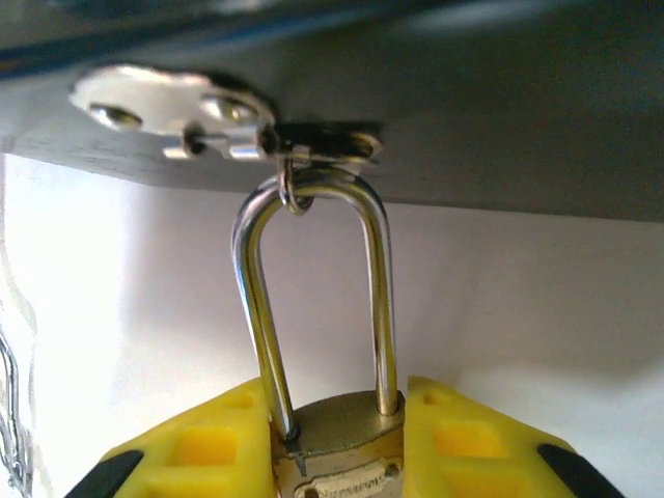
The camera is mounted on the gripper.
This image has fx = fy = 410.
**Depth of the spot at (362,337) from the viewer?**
I'd estimate 111 millimeters.

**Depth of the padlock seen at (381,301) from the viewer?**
I'd estimate 77 millimeters.

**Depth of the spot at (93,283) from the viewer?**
I'd estimate 176 millimeters.

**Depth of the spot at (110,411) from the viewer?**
I'd estimate 166 millimeters.

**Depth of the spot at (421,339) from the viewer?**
I'd estimate 103 millimeters.

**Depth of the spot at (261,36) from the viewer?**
I'd estimate 35 millimeters.

